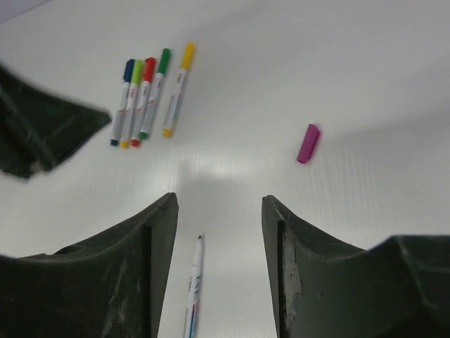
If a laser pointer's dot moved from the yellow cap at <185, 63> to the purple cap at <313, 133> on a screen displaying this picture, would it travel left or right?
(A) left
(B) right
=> (B)
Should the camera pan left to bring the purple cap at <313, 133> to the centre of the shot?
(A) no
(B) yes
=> (A)
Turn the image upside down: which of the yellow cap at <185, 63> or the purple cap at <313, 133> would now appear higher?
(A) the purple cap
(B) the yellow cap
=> (A)
